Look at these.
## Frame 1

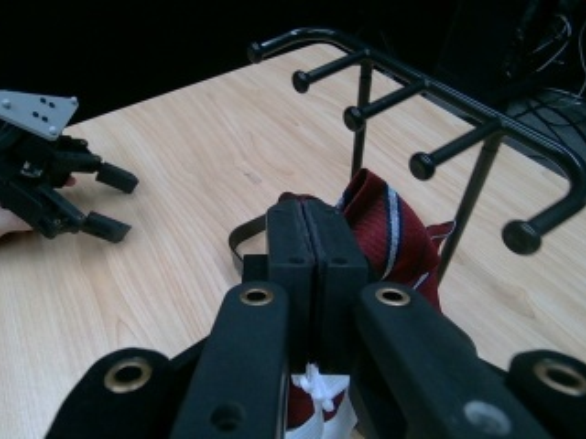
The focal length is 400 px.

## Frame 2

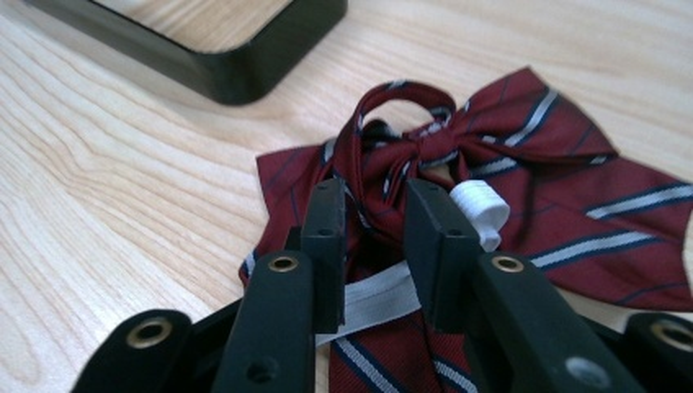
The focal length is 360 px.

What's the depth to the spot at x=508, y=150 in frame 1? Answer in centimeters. 47.0
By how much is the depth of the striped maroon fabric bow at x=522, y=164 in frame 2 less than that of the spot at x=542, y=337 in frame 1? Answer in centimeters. 18.6
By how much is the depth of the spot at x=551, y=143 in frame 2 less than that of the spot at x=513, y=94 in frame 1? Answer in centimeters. 139.3
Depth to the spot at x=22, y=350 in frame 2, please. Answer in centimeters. 11.7
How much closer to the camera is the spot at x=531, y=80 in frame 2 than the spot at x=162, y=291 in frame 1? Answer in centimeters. 19.4
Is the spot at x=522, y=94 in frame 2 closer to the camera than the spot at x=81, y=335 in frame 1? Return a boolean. true
